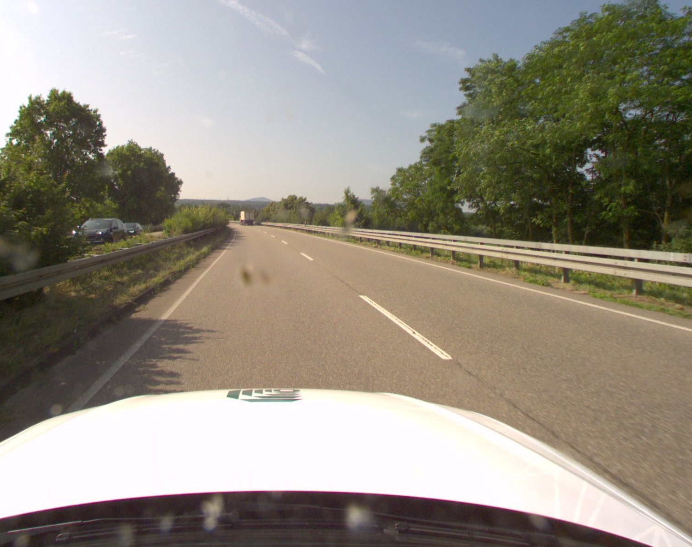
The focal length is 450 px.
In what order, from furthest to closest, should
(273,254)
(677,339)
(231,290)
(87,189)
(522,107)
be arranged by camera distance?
(87,189) → (522,107) → (273,254) → (231,290) → (677,339)

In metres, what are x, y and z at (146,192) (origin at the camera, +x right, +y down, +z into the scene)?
(-34.24, -13.52, 70.84)

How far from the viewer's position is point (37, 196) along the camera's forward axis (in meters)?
6.26

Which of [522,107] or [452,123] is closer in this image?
[522,107]

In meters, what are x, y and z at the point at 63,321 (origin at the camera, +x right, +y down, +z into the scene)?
(-3.49, 0.62, 5.06)

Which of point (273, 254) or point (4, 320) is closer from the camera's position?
point (4, 320)

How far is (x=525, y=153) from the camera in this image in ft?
84.2

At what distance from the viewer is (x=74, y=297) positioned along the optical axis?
22.6ft

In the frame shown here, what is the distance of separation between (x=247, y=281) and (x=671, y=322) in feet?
25.6

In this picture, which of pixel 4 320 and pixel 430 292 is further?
pixel 430 292

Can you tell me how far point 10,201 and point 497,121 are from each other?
29477 mm

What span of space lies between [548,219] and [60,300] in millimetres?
31411

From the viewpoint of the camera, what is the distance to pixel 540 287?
1055 cm

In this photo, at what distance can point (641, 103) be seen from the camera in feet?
79.0

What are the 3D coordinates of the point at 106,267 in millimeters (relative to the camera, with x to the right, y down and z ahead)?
(-5200, -94, 8969)

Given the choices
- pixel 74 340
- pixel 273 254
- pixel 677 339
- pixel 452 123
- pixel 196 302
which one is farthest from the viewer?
pixel 452 123

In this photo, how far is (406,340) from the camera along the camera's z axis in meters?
6.04

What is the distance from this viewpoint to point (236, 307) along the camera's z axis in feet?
25.6

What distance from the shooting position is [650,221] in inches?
1264

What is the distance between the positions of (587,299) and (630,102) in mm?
18039

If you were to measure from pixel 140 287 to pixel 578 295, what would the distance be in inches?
334

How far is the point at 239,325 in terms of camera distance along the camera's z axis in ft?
21.4

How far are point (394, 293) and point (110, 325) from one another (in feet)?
18.2
